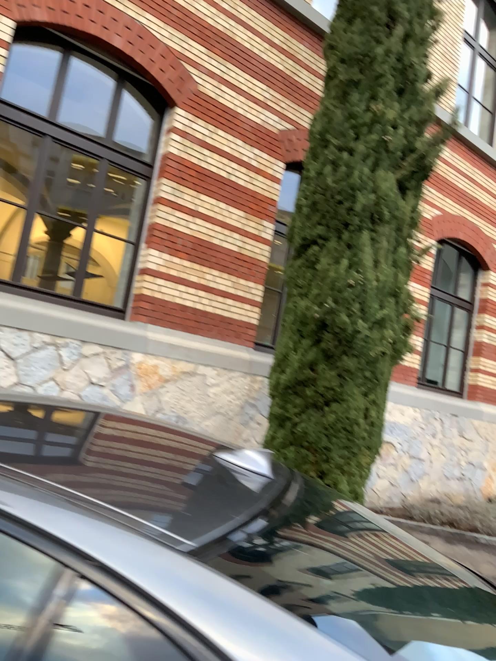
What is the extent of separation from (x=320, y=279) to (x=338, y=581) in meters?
3.89

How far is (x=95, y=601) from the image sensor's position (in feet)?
2.61

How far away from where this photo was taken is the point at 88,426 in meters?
1.26

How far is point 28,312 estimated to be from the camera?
500 centimetres

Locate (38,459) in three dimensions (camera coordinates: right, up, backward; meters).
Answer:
(-0.40, -0.26, -1.05)

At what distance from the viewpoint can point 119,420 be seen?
138 cm

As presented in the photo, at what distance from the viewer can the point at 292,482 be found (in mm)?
1378

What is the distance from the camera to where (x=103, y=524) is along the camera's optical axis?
35.1 inches

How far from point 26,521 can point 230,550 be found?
334 mm

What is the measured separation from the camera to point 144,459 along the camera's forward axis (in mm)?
1183

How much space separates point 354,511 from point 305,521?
289 mm

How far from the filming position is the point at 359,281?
196 inches

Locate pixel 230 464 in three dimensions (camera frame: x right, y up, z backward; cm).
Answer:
(-4, -35, -137)

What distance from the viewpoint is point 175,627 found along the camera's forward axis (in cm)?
77

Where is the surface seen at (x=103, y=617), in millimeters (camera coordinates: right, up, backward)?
(-204, -417, -781)
